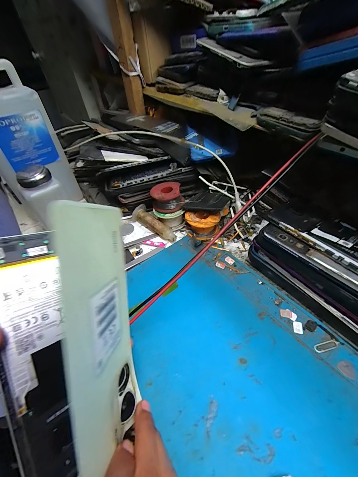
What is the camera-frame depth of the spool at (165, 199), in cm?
32.6
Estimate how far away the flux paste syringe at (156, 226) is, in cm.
32.7
